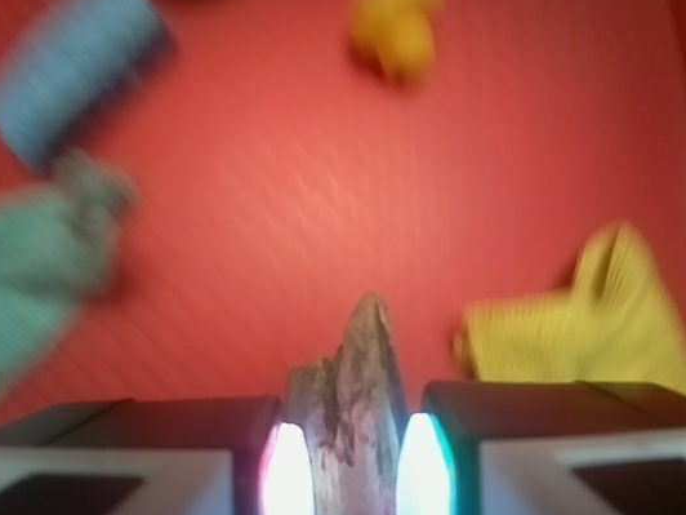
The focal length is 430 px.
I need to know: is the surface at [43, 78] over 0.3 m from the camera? Nope.
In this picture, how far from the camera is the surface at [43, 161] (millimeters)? Roughly 139 mm.
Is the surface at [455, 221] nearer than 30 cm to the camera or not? Yep.
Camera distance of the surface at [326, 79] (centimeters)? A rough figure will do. Roughly 16 cm.
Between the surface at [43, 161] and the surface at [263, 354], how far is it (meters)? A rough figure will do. Roughly 0.10 m.
